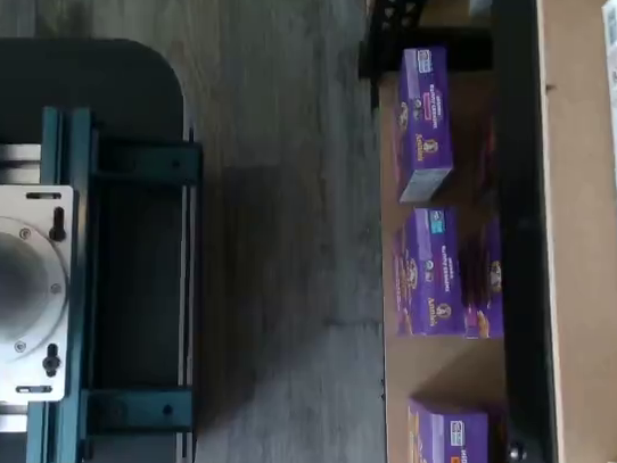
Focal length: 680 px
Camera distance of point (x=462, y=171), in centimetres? Depth: 96.6 centimetres.
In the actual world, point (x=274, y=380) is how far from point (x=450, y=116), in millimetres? approx 458 millimetres
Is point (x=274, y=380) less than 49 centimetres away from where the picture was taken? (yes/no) No.
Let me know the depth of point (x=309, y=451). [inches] 38.4 inches or so.
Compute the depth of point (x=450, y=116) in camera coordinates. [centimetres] Close to 99.0 centimetres.
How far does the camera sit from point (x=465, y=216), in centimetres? 95.5 centimetres, roughly.
